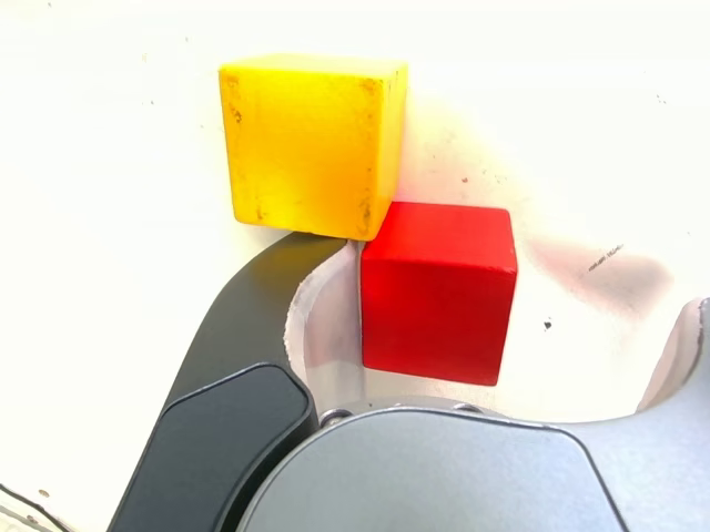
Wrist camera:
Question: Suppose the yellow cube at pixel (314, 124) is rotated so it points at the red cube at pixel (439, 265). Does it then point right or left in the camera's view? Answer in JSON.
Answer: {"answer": "right"}

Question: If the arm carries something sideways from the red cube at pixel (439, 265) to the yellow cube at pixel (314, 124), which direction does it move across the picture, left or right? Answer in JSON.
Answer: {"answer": "left"}

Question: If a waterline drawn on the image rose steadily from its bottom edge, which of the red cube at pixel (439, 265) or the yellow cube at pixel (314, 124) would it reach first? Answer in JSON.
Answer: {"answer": "the red cube"}

